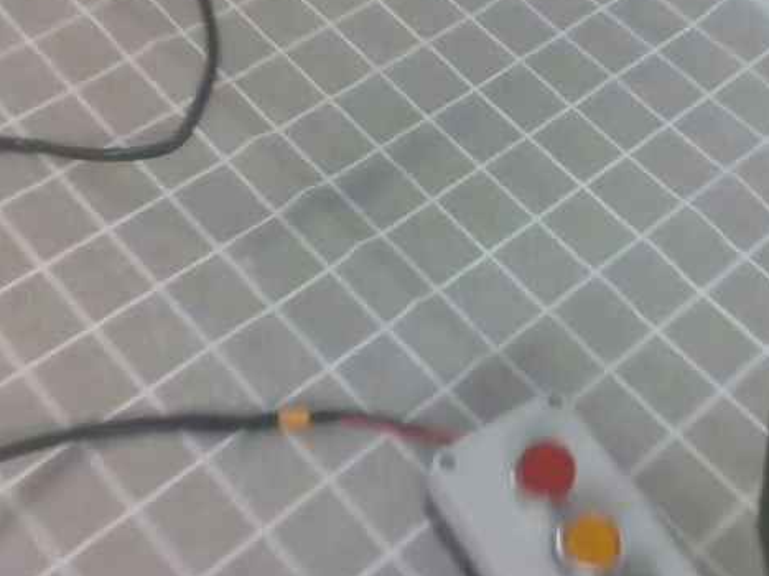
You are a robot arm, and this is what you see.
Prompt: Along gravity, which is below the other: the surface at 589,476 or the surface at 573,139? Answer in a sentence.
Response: It's the surface at 573,139.

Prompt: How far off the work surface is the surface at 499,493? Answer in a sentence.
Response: It's 67 mm up.

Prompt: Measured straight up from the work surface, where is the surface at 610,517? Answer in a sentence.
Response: It's 72 mm up.

